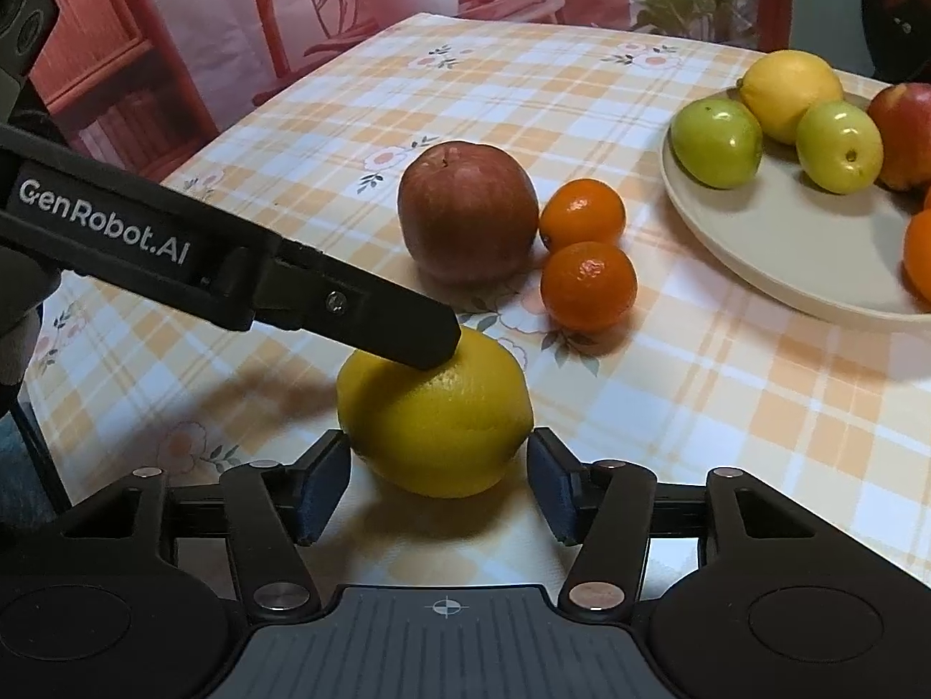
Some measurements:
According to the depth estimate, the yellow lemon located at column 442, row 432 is 13.2 cm from the camera.
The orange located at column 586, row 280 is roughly 3.7 cm across.
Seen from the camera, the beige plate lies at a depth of 19.4 cm.
